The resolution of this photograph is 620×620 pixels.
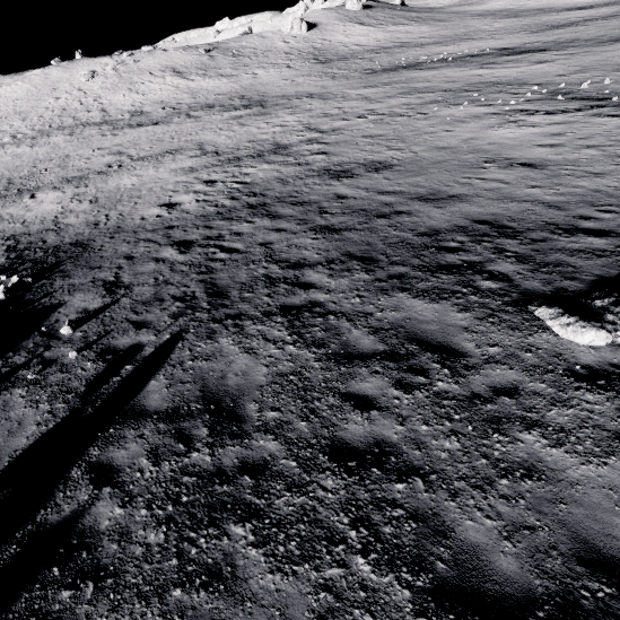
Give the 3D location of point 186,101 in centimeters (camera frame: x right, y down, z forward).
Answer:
(-1346, -2291, 4081)

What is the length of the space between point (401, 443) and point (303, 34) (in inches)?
2868

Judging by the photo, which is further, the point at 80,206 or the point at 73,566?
the point at 80,206

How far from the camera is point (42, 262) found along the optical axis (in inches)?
544

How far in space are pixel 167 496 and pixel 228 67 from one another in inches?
2326

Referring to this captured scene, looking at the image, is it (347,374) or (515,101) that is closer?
(347,374)

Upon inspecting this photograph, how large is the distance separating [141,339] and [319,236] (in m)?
6.20

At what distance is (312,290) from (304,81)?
4046 cm

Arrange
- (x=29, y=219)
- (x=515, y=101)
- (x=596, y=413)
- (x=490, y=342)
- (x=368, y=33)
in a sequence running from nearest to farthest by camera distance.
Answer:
(x=596, y=413) < (x=490, y=342) < (x=29, y=219) < (x=515, y=101) < (x=368, y=33)

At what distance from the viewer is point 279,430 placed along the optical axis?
5704mm

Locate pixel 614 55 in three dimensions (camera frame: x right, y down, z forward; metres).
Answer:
(23.22, -19.29, 27.63)

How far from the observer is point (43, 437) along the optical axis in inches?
244

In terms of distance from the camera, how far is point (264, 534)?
172 inches

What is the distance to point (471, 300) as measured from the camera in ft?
25.5

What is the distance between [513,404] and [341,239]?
7222 millimetres

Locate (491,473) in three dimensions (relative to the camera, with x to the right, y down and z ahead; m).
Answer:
(2.40, 2.16, 4.64)

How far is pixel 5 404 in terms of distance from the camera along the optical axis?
7.04 m

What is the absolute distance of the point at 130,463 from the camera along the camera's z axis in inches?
218

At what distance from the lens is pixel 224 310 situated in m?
8.89

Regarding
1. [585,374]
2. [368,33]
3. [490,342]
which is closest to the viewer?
[585,374]

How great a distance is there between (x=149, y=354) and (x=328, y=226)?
7.18m

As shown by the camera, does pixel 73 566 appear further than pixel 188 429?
No

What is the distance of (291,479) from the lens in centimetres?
496
